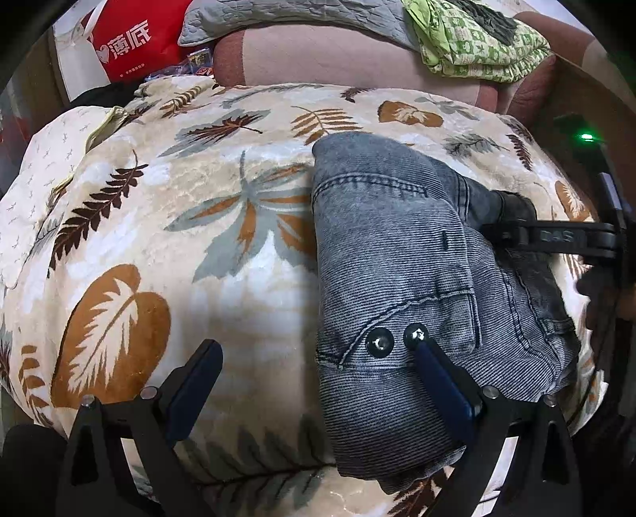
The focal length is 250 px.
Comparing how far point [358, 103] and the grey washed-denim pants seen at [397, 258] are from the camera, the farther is point [358, 103].
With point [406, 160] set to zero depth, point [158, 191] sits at six centimetres.
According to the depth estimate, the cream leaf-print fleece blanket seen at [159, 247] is seventeen centimetres from the camera.
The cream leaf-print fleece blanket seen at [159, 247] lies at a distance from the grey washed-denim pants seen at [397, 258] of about eighteen centimetres.
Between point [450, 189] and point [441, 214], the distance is four centimetres.
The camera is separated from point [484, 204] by fifteen centimetres.
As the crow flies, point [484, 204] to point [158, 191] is thirty centimetres.
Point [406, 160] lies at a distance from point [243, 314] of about fifteen centimetres.
